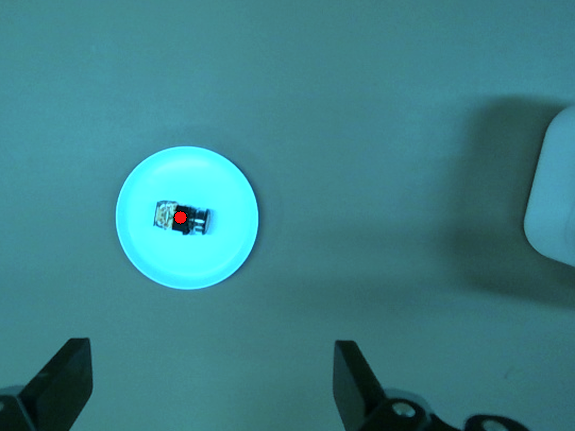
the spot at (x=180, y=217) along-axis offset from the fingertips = 358 mm
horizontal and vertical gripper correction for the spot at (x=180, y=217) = 63 mm left, then 19 mm up
